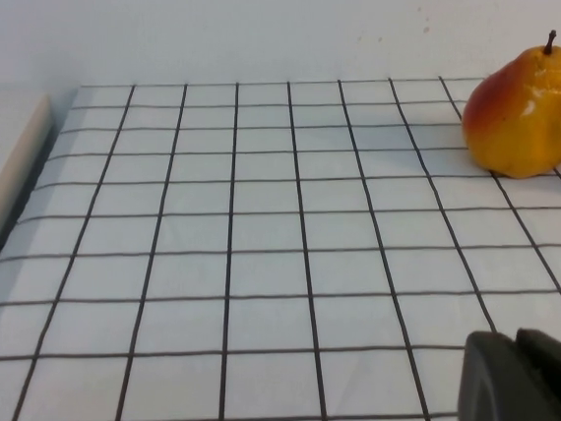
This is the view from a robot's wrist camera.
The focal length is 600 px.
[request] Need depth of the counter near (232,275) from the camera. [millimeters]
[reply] 376
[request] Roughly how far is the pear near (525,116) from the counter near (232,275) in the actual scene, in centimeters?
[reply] 23.4
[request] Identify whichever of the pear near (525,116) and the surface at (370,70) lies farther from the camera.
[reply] surface at (370,70)
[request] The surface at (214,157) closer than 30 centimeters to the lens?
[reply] No
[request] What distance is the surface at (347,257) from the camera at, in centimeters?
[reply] 39.1
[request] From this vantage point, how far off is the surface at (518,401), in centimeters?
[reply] 8.6
